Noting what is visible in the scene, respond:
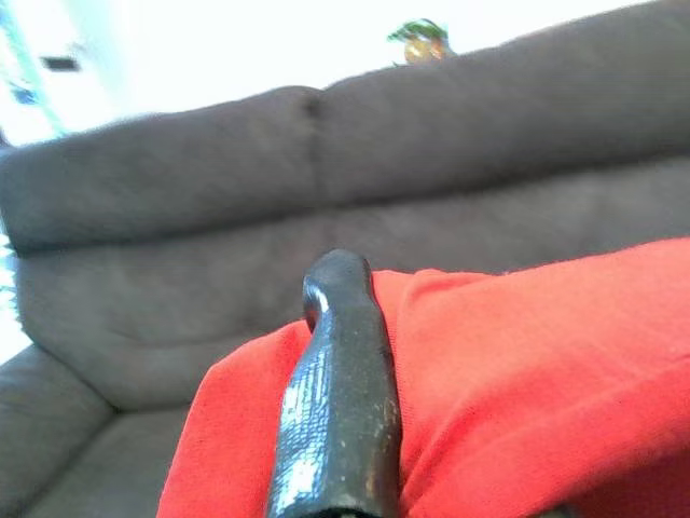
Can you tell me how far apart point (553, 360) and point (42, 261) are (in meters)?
1.037

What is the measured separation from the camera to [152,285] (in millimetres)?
815

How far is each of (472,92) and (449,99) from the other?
3.4 centimetres

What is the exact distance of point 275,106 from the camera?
28.36 inches

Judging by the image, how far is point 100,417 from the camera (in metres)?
0.829

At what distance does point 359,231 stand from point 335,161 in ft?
0.391

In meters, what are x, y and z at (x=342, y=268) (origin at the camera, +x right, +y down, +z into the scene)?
(-0.001, 0.002, 0.090)

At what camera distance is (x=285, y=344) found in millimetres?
89

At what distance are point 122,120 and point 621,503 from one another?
35.81 inches

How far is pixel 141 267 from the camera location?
82.4 centimetres

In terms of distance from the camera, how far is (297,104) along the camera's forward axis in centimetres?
72.0

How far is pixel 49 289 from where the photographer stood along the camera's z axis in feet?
2.804

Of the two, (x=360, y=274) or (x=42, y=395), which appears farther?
(x=42, y=395)

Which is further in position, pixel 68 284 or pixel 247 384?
pixel 68 284

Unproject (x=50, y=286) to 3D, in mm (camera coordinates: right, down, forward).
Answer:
(-584, 57, 855)

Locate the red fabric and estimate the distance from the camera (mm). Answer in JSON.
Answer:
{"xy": [519, 366], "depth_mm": 55}

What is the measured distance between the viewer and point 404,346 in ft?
0.204

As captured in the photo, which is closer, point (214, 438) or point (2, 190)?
point (214, 438)
